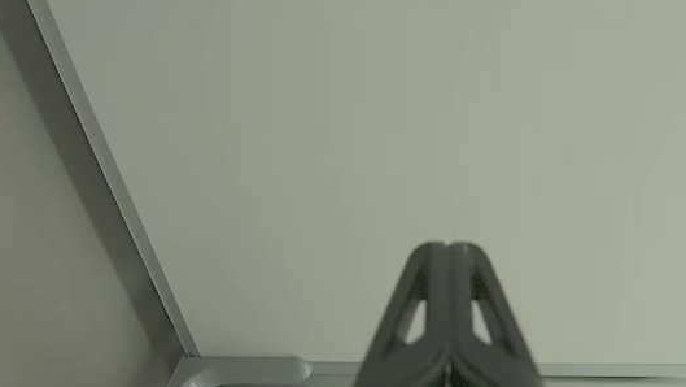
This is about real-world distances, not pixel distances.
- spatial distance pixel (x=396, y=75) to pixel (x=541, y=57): 6.0 inches
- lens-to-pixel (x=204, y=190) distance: 29.3 inches
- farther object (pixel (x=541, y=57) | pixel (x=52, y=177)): Pixel (x=52, y=177)
